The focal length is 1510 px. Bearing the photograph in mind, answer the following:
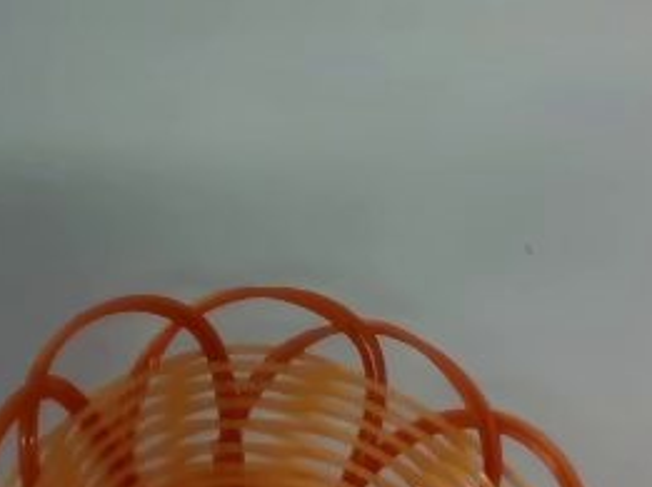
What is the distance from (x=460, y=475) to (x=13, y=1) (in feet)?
0.583

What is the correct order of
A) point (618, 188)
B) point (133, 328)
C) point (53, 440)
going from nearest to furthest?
point (53, 440) < point (133, 328) < point (618, 188)

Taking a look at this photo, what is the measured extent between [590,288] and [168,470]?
120 mm

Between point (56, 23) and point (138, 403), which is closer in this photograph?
point (138, 403)

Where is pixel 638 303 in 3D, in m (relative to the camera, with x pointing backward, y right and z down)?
(-0.357, 0.070, 0.013)

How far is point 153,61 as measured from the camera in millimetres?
379

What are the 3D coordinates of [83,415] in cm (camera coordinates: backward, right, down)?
(-27.2, -4.4, 3.1)

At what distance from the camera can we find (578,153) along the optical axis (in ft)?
1.258

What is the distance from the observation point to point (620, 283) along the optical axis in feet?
1.181

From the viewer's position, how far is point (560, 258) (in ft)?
1.187

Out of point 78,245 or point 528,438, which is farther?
point 78,245

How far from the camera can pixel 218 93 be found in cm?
37.6

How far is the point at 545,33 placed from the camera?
410mm

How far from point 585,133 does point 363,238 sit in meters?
0.070

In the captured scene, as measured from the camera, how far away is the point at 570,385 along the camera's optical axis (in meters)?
0.340

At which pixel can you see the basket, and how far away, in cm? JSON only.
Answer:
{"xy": [8, 458], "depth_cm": 27.1}

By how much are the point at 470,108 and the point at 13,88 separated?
0.115 m

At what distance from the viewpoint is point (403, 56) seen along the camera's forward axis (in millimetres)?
395
